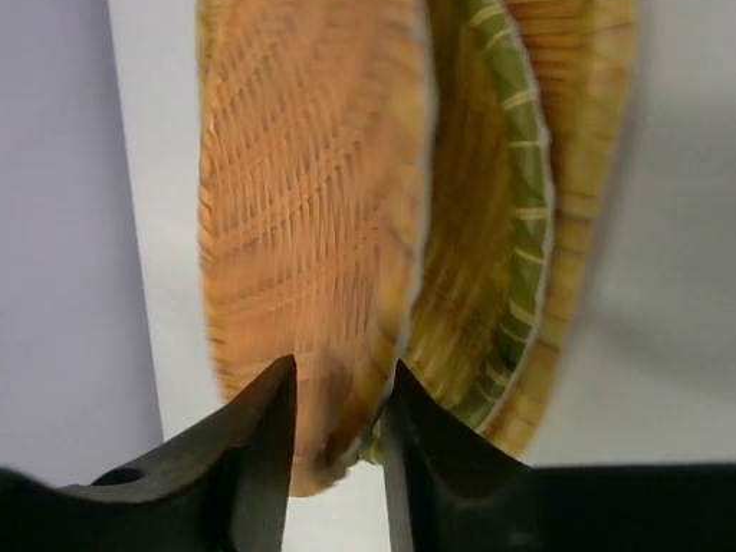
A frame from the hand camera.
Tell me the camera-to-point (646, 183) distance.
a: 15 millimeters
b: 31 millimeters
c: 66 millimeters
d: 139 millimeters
d

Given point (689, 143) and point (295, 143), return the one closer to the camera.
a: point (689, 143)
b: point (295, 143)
a

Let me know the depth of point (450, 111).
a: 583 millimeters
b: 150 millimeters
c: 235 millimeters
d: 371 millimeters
b

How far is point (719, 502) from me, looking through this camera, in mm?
32 millimeters

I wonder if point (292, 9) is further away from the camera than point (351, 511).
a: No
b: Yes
a

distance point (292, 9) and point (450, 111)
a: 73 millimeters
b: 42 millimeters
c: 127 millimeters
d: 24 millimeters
a

